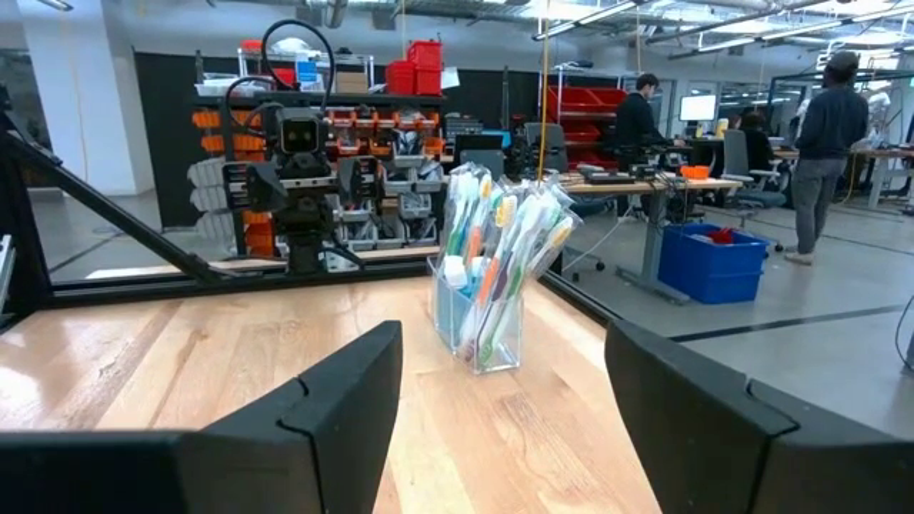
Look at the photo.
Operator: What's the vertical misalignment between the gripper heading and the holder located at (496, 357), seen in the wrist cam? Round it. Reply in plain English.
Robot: To bring the jaws onto the holder located at (496, 357) vertically in the wrist view, the gripper should travel 0.21 meters down.
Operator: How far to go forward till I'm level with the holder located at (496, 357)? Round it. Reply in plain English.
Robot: The forward distance from the fingertips along the gripper's pointing direction to the holder located at (496, 357) is 0.32 meters.
